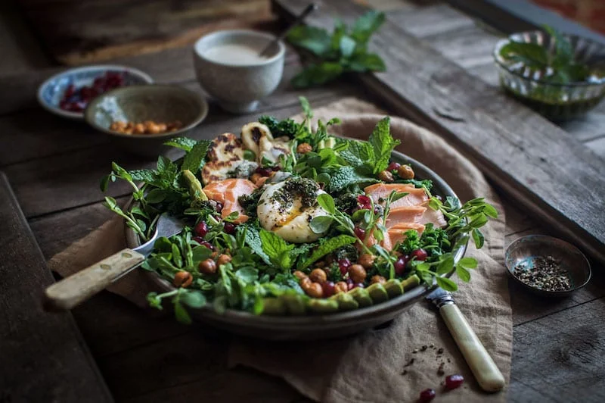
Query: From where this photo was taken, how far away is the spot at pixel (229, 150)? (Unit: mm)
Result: 859
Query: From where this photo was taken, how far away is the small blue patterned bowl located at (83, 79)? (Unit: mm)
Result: 1050
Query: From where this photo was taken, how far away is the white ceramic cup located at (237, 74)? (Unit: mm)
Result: 975
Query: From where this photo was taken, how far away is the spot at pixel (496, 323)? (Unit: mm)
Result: 782
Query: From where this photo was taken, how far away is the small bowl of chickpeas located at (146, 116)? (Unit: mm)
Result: 994
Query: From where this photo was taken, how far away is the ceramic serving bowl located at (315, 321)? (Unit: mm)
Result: 703
